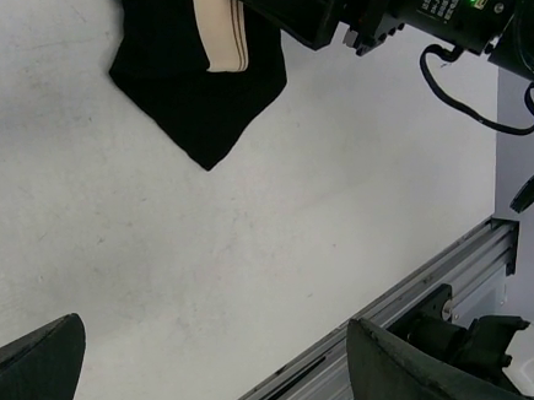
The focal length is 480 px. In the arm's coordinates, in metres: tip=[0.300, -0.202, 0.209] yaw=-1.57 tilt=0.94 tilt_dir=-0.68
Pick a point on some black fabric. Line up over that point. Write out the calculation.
Black fabric: at (204, 109)
Going straight down, the gripper lands at: (22, 245)
Error right in the image ≈ 0.132 m
Error up in the image ≈ 0.088 m
Image right, in the arm's axes = (cos(yaw), sin(yaw)) = (cos(-1.57), sin(-1.57)) = (0.001, -1.000)
Image up, in the arm's axes = (-sin(yaw), cos(yaw)) = (1.000, 0.001)
Move = error right × image right + error up × image up = 0.132 × (0.001, -1.000) + 0.088 × (1.000, 0.001) = (0.088, -0.132) m
Target = tip + move = (0.300, -0.202) + (0.088, -0.132) = (0.388, -0.334) m
Length of the move = √(0.088² + (-0.132)²) = 0.159 m
Lined up before the move (within 0.02 m)? 0.159 ≥ 0.02, so no
